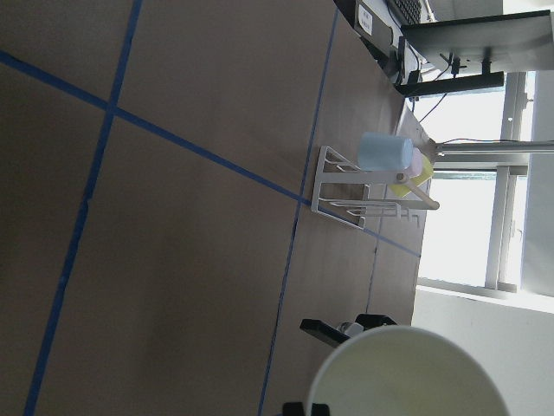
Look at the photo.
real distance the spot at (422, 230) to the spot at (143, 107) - 1149 mm
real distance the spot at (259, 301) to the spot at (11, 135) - 430 mm
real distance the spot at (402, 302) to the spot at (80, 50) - 1132 mm
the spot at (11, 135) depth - 356 mm
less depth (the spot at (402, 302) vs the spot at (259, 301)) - the spot at (259, 301)
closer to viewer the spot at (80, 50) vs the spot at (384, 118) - the spot at (80, 50)
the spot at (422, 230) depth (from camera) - 1388 mm
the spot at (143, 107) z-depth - 462 mm
